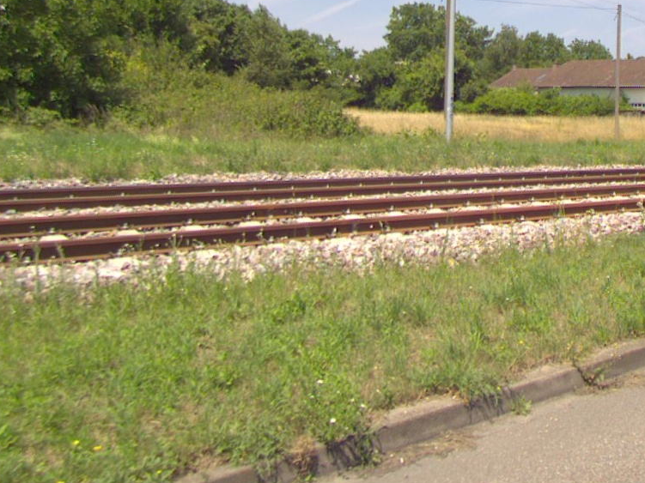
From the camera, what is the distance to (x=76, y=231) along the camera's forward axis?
8063 mm

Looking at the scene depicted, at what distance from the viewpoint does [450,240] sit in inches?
288

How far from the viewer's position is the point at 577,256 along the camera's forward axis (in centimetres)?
722

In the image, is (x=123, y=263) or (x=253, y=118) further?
(x=253, y=118)

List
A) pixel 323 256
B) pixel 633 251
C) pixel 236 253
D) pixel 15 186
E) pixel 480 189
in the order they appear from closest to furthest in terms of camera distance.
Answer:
pixel 236 253 < pixel 323 256 < pixel 633 251 < pixel 15 186 < pixel 480 189

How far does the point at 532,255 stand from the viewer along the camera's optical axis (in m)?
7.15

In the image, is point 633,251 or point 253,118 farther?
point 253,118

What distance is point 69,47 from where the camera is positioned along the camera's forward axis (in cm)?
3176

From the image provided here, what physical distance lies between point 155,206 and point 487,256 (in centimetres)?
395

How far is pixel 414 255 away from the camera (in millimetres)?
6785

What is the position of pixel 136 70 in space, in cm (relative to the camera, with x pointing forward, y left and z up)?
(3715, 779, 703)

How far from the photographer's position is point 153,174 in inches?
499

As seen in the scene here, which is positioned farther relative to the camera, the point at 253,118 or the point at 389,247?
the point at 253,118

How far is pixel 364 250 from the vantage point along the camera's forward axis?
21.8 feet

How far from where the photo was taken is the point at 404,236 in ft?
26.0

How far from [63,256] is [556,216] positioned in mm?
5417

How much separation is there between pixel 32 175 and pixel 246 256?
256 inches

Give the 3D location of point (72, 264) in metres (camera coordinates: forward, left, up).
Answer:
(5.32, 1.44, -0.11)

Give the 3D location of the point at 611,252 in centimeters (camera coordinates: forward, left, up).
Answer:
(746, -259, -11)

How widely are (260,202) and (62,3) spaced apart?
19.6m

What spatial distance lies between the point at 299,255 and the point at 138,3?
39550mm

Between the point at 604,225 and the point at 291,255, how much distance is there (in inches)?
152

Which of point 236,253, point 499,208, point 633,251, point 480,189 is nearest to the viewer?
point 236,253
